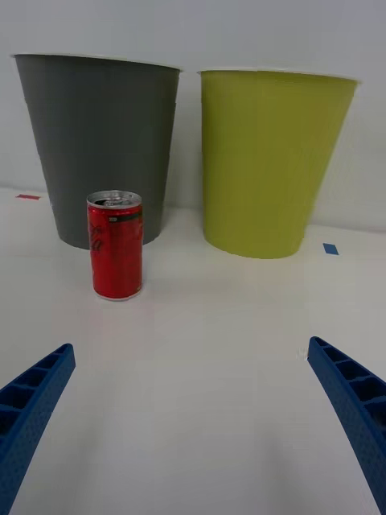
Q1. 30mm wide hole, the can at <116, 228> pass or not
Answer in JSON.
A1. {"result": false}

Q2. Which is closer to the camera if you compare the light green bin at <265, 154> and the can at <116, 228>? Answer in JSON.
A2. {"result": "can"}

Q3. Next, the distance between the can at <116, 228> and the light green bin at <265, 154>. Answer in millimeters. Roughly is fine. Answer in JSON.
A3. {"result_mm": 196}

